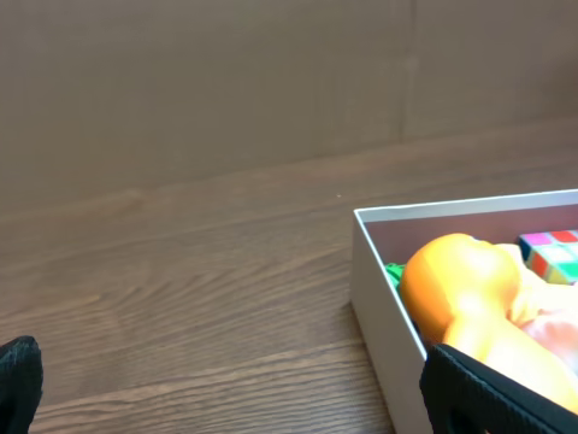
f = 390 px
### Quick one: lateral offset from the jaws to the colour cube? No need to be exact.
24 cm right.

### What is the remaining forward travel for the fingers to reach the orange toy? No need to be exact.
About 12 cm.

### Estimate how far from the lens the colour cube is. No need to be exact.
About 28 cm.

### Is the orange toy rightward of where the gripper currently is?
Yes.

